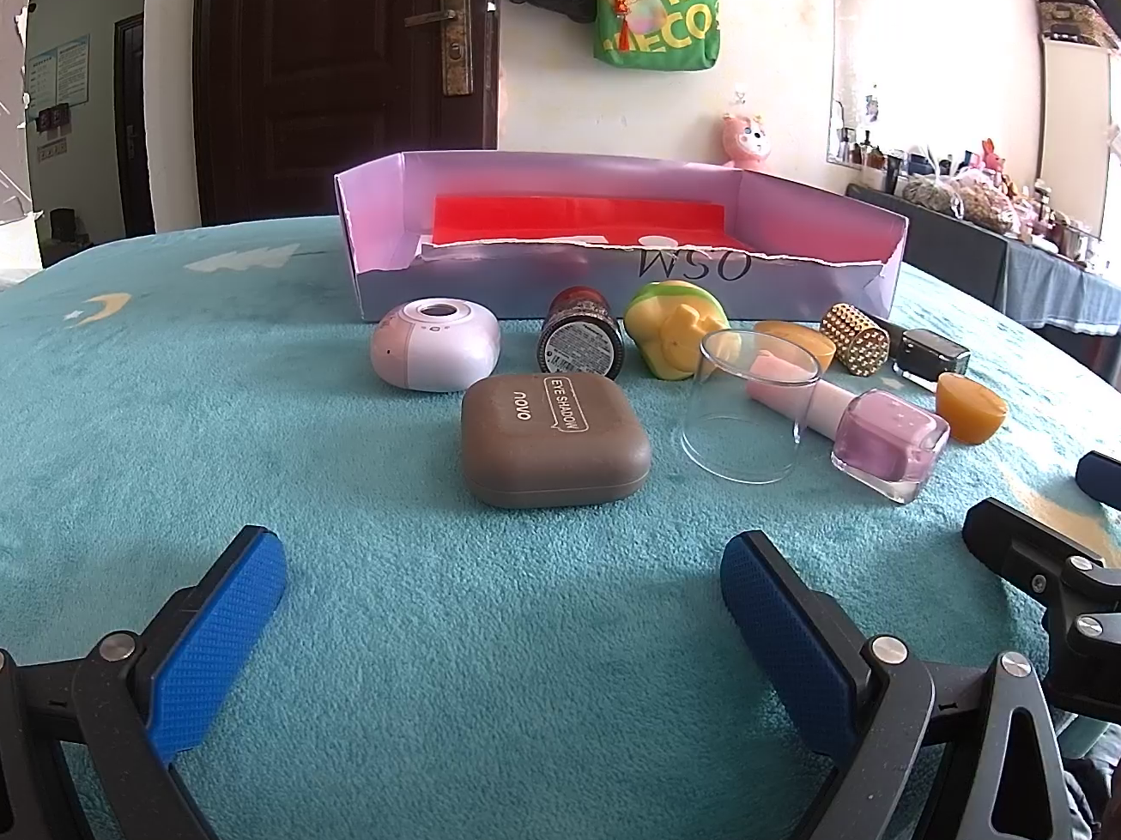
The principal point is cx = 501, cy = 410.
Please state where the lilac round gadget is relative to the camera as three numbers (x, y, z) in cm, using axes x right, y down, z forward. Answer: -2.1, -1.3, 17.1
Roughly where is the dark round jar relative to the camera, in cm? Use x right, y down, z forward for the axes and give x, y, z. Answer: 2.7, -1.4, 17.8
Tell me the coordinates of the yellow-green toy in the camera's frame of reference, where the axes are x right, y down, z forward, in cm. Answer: 6.1, -1.9, 17.5
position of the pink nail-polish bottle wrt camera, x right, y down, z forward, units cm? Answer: 11.4, 1.7, 12.3
